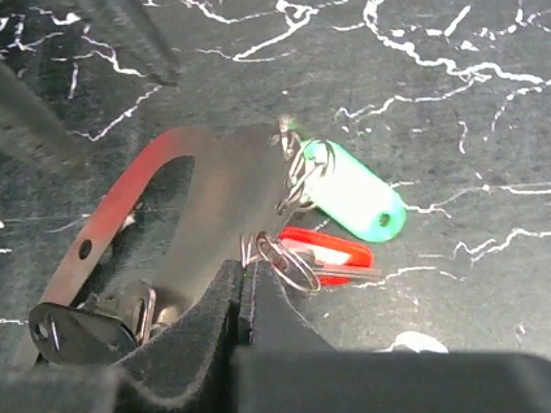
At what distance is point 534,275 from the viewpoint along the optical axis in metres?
0.209

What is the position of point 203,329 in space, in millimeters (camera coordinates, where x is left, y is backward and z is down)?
(12, -94, 21)

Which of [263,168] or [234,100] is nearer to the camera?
[263,168]

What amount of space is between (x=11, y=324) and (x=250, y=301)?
14.7cm

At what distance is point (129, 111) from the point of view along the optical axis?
0.775 ft

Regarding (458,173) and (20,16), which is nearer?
(458,173)

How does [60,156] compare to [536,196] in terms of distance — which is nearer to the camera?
[60,156]

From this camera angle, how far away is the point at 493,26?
0.235m

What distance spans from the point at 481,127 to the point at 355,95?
0.170ft

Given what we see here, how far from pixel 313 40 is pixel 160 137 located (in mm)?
76

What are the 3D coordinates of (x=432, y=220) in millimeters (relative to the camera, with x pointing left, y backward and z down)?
(-60, -216, 5)

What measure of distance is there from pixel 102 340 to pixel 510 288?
0.474ft

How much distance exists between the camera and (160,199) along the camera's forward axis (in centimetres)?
22.6

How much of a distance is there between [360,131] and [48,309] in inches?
5.23

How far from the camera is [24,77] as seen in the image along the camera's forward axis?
9.59 inches

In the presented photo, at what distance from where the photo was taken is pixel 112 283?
0.219 meters

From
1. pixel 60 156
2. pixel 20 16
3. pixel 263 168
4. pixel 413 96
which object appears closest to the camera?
pixel 60 156

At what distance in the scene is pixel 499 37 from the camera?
0.765ft

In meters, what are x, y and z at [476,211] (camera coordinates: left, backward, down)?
(-0.077, -0.216, 0.002)

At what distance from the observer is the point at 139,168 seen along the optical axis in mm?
225

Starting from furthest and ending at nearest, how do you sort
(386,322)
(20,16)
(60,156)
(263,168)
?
1. (20,16)
2. (386,322)
3. (263,168)
4. (60,156)

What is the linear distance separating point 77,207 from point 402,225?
0.423 ft

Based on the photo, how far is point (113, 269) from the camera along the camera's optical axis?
0.221 metres
